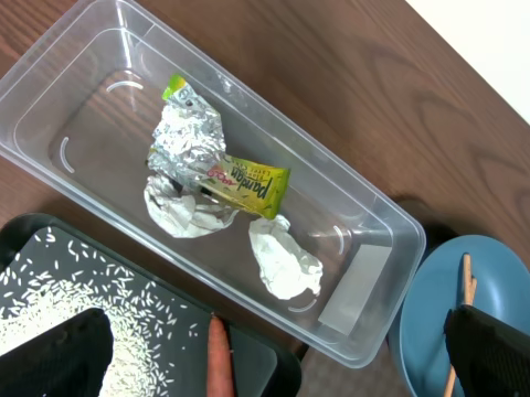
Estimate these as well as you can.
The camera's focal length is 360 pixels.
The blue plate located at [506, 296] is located 43.9 cm from the end effector's fingertips.
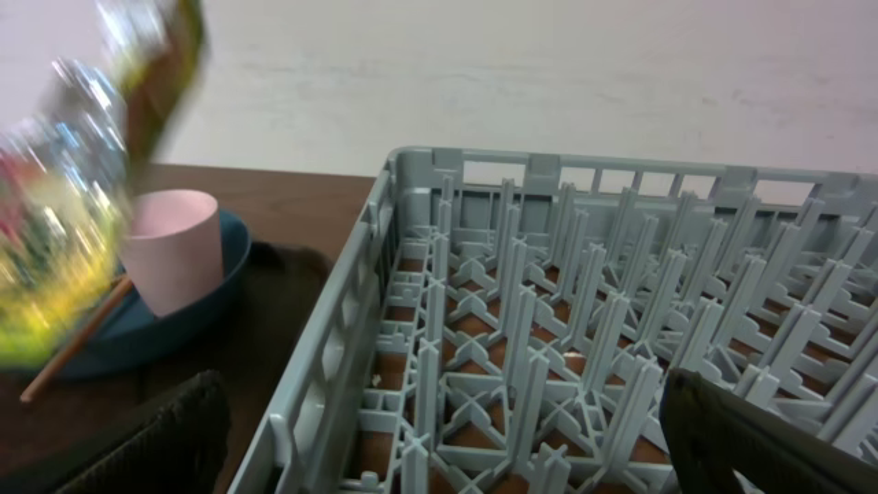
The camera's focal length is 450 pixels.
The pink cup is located 27.1 cm from the end effector's fingertips.
